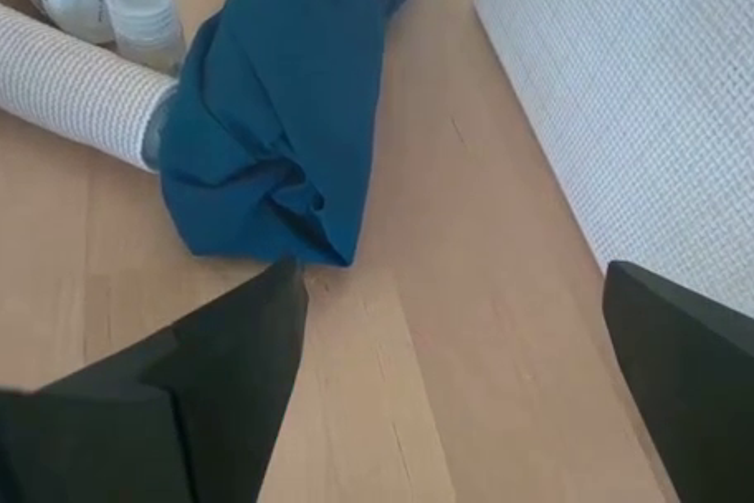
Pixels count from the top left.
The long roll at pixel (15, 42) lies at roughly 24.9 cm from the camera.
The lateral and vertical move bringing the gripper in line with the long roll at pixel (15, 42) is 19.5 cm left and 4.1 cm up.
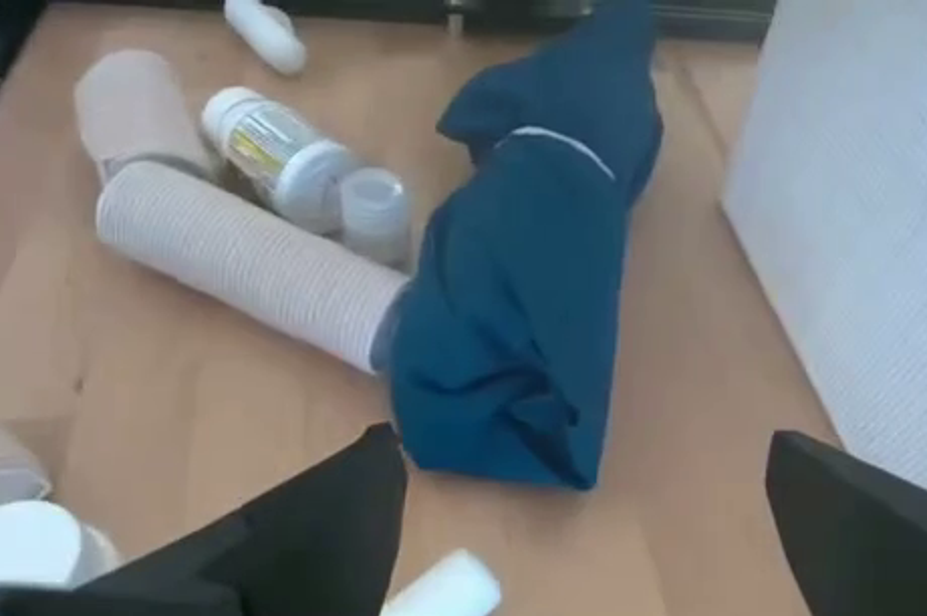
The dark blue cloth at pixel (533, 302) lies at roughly 25.6 cm from the camera.
